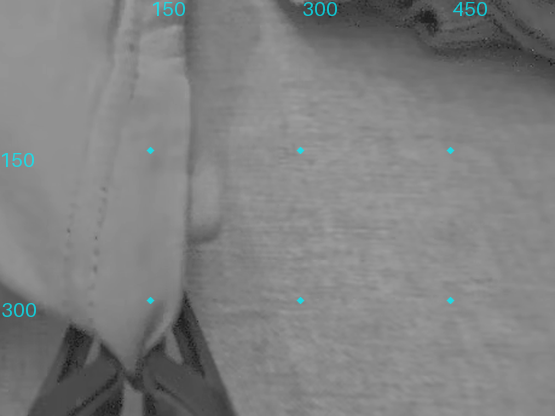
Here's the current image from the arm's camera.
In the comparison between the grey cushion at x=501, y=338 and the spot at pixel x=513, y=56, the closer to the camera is the grey cushion at x=501, y=338.
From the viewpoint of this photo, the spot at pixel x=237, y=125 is 6.5in away.
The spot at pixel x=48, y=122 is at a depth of 5.0in.
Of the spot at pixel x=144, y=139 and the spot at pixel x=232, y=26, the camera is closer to the spot at pixel x=144, y=139.
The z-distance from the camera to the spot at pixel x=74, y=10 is 5.9in.
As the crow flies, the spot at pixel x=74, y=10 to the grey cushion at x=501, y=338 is 5.0in.
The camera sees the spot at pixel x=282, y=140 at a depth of 6.5in.
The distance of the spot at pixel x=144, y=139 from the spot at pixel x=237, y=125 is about 1.7in.
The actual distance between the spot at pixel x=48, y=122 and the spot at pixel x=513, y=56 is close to 5.6in.
